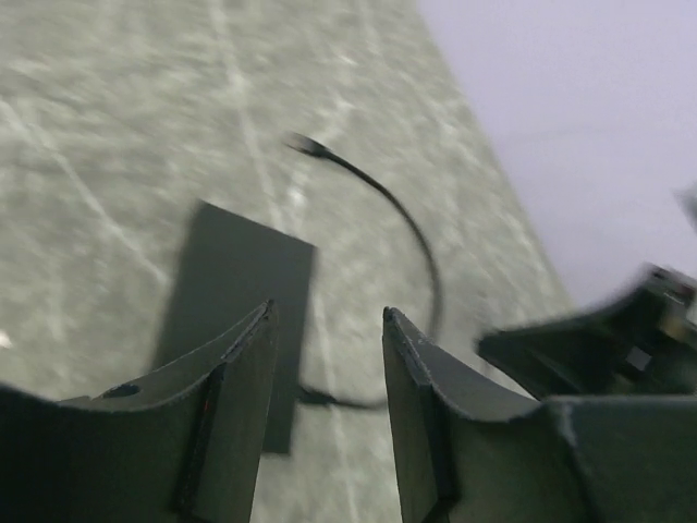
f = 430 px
> Determine whether the switch at (x=240, y=294) is positioned farther from the camera than the spot at pixel (x=686, y=147).
Nope.
> Determine whether the spot at pixel (x=553, y=58) is positioned farther from the camera than the spot at pixel (x=193, y=180).
Yep.
> Determine whether the spot at pixel (x=291, y=107) is positioned farther from the camera than the spot at pixel (x=648, y=174).
Nope.
> Determine whether the spot at pixel (x=414, y=60) is positioned farther from the camera than the spot at pixel (x=628, y=359).
Yep.
